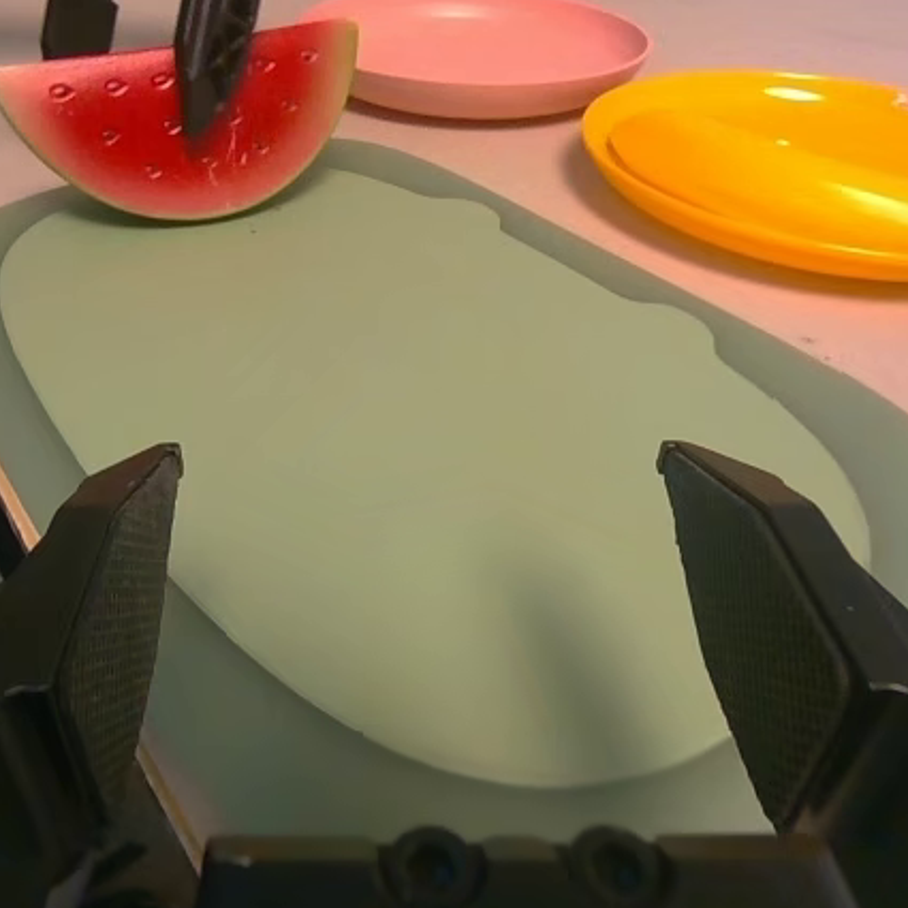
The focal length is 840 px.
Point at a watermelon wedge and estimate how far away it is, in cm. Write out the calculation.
Pixel: (99, 118)
Opposite edges: (171, 49), (195, 218)
Apparent span = sqrt((195 - 171)^2 + (218 - 49)^2) = 171 px
Real span ≈ 5.8 cm
Distance = focal length * real span / apparent span = 840 * 5.8 / 171 = 28.5 cm
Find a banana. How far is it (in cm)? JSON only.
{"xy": [721, 167], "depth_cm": 30.4}
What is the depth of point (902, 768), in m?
0.076
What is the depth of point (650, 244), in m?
0.312
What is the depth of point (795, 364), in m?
0.253
